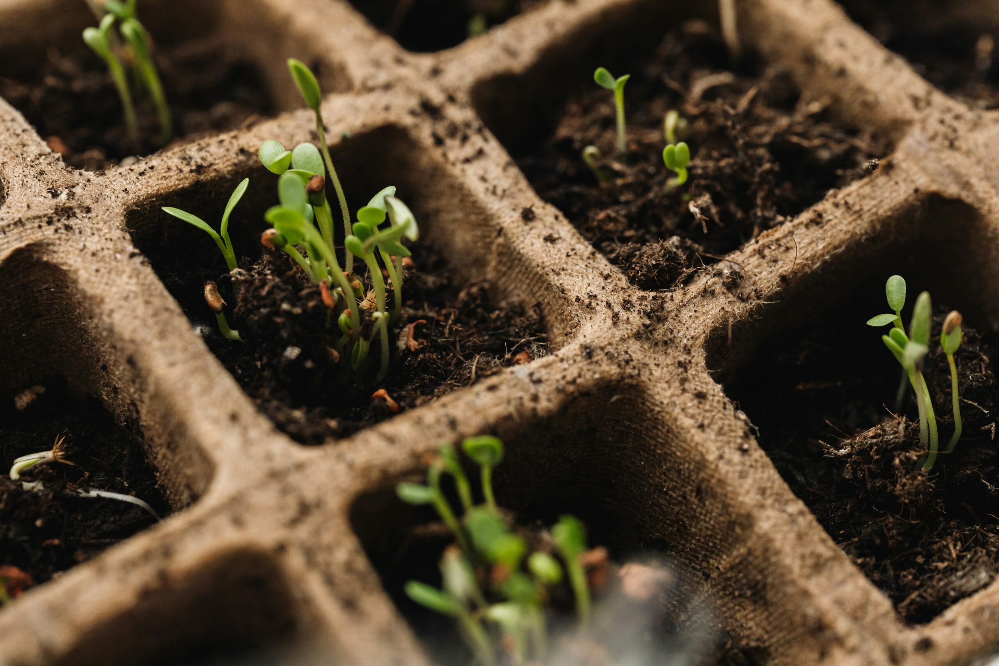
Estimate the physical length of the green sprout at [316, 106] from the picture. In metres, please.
0.024m

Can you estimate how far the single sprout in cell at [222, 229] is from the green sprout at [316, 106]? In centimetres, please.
1.7cm

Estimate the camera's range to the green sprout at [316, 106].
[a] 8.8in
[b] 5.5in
[b] 5.5in

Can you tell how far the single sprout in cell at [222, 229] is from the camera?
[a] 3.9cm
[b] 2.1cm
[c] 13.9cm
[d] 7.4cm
[c] 13.9cm

